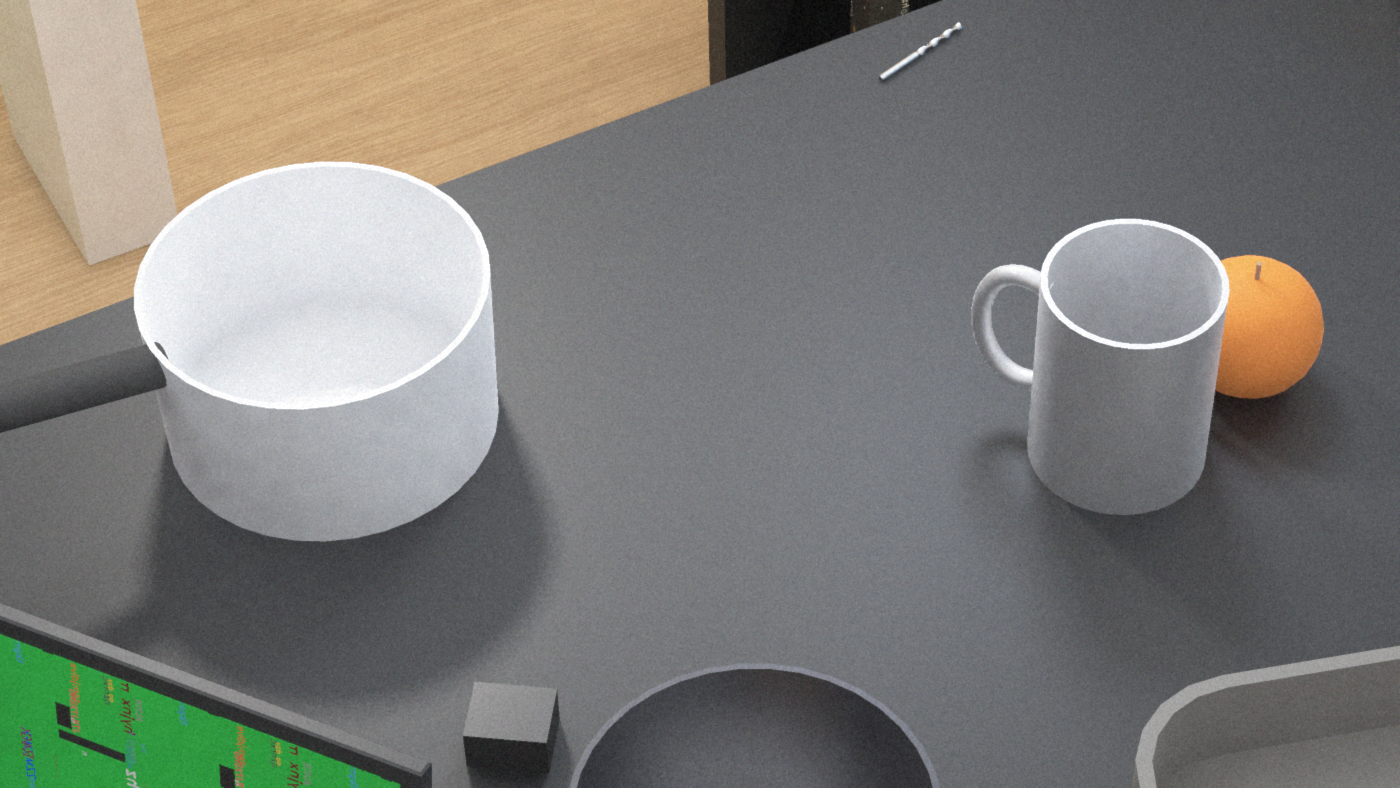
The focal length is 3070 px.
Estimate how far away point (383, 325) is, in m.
1.576
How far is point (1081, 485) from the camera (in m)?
1.474
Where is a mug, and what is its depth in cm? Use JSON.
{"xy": [1108, 392], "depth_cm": 142.3}
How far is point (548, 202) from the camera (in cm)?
164.5
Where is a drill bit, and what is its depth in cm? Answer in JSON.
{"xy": [917, 54], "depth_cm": 171.8}
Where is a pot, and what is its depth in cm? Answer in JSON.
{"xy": [306, 331], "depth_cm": 157.5}
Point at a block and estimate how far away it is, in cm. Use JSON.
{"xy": [511, 727], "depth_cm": 137.1}
